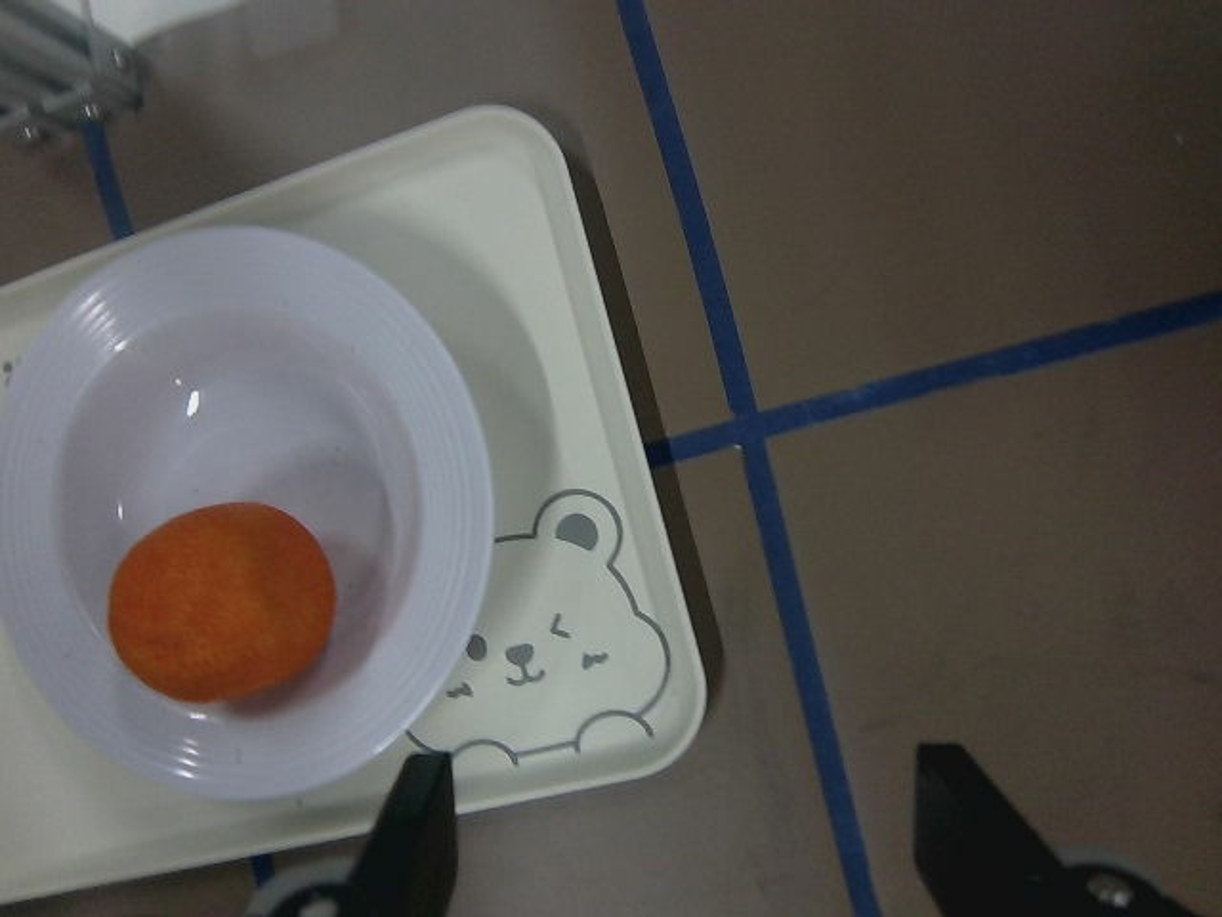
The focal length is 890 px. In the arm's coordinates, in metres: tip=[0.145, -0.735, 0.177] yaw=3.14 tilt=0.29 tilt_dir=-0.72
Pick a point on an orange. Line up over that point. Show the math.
Orange: pixel (222, 597)
Going straight down, the gripper lands at: (754, 646)
Gap right in the image ≈ -0.180 m
Gap up in the image ≈ 0.025 m
Image right, in the arm's axes = (cos(yaw), sin(yaw)) = (cos(3.14), sin(3.14)) = (-1.000, 0.002)
Image up, in the arm's axes = (-sin(yaw), cos(yaw)) = (-0.002, -1.000)
Move = gap right * image right + gap up * image up = -0.180 * (-1.000, 0.002) + 0.025 * (-0.002, -1.000) = (0.180, -0.025) m
Target = tip + move = (0.145, -0.735) + (0.180, -0.025) = (0.325, -0.760) m
Distance to move = sqrt(0.180^2 + (-0.025)^2) = 0.182 m
Lined up already (within 0.02 m)? 0.182 >= 0.02, so no
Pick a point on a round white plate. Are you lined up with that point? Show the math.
Round white plate: pixel (226, 363)
Going straight down, the gripper lands at: (754, 646)
Gap right in the image ≈ -0.204 m
Gap up in the image ≈ 0.116 m
Image right, in the arm's axes = (cos(yaw), sin(yaw)) = (cos(3.14), sin(3.14)) = (-1.000, 0.002)
Image up, in the arm's axes = (-sin(yaw), cos(yaw)) = (-0.002, -1.000)
Move = gap right * image right + gap up * image up = -0.204 * (-1.000, 0.002) + 0.116 * (-0.002, -1.000) = (0.204, -0.116) m
Target = tip + move = (0.145, -0.735) + (0.204, -0.116) = (0.349, -0.851) m
Distance to move = sqrt(0.204^2 + (-0.116)^2) = 0.235 m
Lined up (within 0.02 m)? 0.235 >= 0.02, so no
